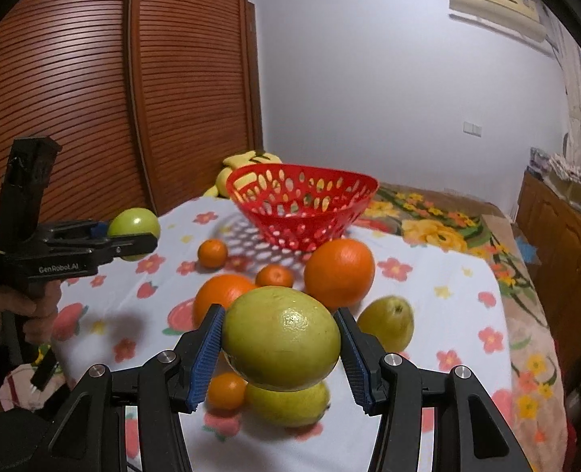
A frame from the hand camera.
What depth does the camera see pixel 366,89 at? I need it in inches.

68.4 inches, roughly.

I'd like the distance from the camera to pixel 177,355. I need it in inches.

That's 2.9 inches.

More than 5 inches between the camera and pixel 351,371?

No.

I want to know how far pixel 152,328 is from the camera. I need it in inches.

I'd say 10.1 inches.

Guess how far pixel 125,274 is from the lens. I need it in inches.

Depth: 13.4 inches.

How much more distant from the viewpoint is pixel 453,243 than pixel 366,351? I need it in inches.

31.3 inches, approximately.

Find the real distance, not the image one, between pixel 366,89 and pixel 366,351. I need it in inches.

Somewhere around 85.5 inches.

